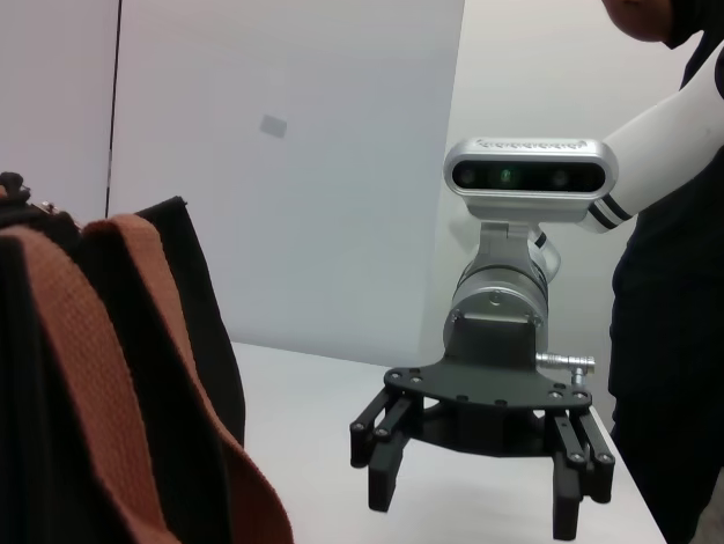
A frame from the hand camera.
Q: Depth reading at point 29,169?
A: 28.1 inches, roughly.
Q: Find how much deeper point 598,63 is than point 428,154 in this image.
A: 37.2 inches, approximately.
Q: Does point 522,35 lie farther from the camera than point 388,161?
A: yes
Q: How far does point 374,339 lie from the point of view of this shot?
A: 34.6 inches, roughly.
